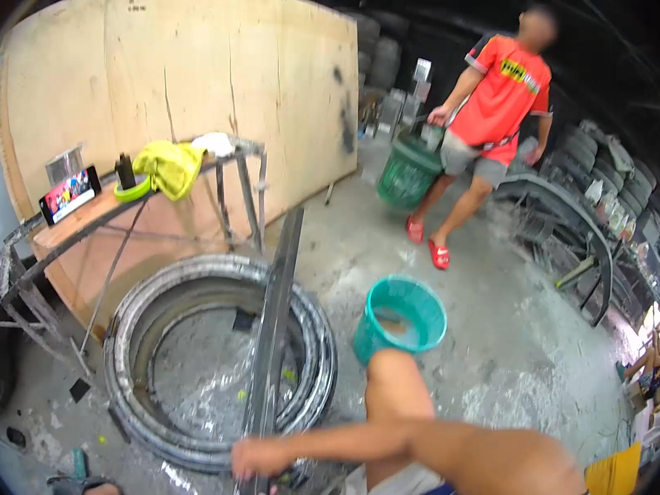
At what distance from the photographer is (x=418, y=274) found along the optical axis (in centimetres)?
124.8

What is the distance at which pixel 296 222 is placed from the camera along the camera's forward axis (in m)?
0.94

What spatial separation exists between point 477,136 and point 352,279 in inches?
35.65

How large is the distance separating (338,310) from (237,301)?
0.40 meters

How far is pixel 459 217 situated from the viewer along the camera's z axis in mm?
1183

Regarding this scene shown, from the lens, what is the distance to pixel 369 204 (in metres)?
1.69

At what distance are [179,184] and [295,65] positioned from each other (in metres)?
0.93

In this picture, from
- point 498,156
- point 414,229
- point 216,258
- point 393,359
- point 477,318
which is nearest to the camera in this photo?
point 393,359

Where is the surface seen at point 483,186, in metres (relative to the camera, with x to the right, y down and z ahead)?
(0.732, -0.300, 1.030)

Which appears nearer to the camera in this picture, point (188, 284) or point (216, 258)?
point (216, 258)

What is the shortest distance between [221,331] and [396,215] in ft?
4.31

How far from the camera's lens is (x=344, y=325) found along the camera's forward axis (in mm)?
956

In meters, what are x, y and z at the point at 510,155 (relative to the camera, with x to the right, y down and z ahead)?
(0.897, -0.467, 0.966)

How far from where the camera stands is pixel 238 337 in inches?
32.09

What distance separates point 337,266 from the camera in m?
1.20

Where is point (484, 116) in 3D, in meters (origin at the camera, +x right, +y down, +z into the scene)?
(0.706, -0.607, 0.884)

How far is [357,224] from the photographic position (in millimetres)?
1517

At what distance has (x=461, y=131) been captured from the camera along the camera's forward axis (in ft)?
3.21

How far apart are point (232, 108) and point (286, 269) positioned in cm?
67.4

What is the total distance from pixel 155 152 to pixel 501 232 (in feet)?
7.76

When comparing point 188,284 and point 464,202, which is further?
point 464,202

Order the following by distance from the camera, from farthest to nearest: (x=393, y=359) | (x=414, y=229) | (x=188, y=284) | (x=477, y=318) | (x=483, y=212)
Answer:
(x=483, y=212)
(x=414, y=229)
(x=477, y=318)
(x=188, y=284)
(x=393, y=359)

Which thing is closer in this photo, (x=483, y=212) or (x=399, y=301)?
(x=399, y=301)
